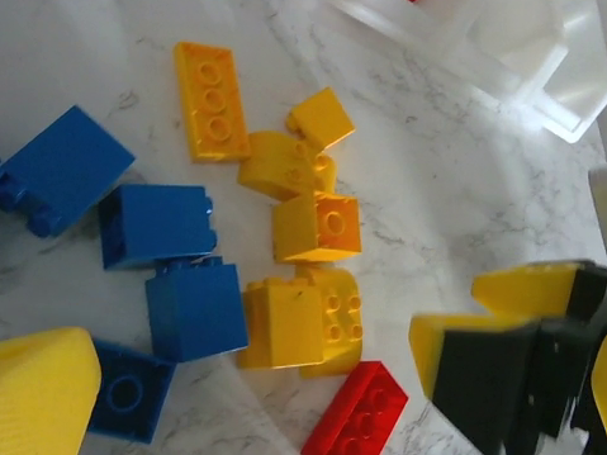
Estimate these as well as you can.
Operator: If you average the pixel positions of the red lego at (344, 448) and the yellow lego at (208, 80), is the result to the left or right of the yellow lego at (208, 80)?
Robot: right
Operator: Which side of the yellow lego at (208, 80) needs a block so the red lego at (344, 448) can't slide sideways into it, left or right, from the camera's view?
Robot: right
Operator: Suppose the image is mirrored top-to-bottom; is the yellow lego at (208, 80) then positioned lower in it than the yellow brick at (314, 226)?
Robot: yes
